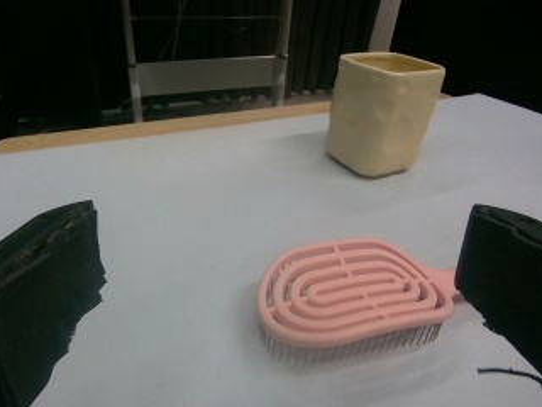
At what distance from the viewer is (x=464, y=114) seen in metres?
0.60

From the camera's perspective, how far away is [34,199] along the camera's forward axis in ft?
1.04

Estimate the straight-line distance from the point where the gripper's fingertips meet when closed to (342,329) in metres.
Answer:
0.11

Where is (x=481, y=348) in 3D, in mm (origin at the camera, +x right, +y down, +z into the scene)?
(128, 89, 233)

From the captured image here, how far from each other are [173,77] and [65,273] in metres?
1.80

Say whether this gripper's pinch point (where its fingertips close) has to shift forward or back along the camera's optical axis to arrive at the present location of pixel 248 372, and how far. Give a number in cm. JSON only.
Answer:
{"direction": "forward", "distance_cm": 9.0}

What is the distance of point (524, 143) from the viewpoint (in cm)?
52.1

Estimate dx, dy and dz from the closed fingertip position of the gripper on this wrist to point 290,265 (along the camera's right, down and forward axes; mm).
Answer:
(11, 31, 118)

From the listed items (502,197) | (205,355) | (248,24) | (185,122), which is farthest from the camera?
(248,24)

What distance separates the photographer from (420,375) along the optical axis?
0.700ft

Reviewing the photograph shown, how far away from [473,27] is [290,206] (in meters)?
1.03

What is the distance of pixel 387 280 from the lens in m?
0.23

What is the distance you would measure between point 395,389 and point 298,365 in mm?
53

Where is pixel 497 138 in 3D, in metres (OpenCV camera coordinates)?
(0.311, -0.090, 0.530)

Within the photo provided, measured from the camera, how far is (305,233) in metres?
0.31

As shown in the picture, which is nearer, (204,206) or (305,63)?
(204,206)

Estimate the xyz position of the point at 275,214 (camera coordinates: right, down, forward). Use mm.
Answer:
(3, 10, 331)

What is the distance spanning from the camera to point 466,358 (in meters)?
0.23

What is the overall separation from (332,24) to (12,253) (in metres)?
2.24

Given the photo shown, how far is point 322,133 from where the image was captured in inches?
19.55

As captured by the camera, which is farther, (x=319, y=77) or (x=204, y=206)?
(x=319, y=77)

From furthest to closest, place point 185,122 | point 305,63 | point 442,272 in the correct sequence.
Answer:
point 305,63, point 185,122, point 442,272

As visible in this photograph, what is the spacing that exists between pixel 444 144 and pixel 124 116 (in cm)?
166.3

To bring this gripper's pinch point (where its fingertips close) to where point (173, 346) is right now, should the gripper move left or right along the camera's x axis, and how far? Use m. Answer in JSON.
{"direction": "left", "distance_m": 0.058}

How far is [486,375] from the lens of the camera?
218 millimetres

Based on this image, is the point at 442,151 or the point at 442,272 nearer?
the point at 442,272

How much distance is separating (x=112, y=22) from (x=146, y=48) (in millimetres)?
251
